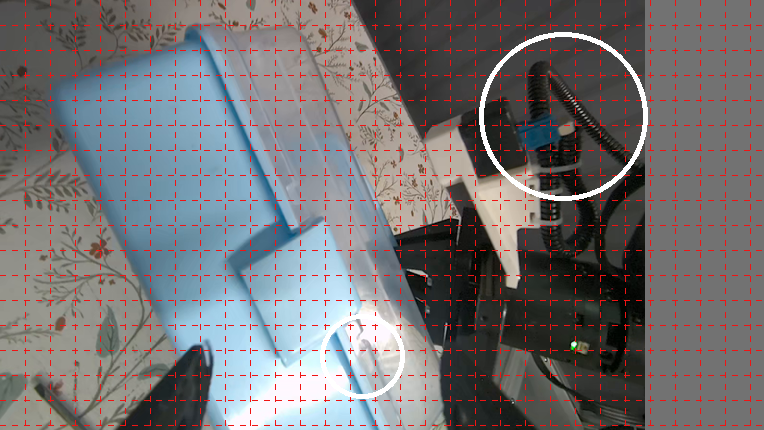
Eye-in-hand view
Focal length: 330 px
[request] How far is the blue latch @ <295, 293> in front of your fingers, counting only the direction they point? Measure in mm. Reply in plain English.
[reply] 48 mm from the fingertips.
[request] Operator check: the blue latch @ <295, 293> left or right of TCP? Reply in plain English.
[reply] I'd say left.
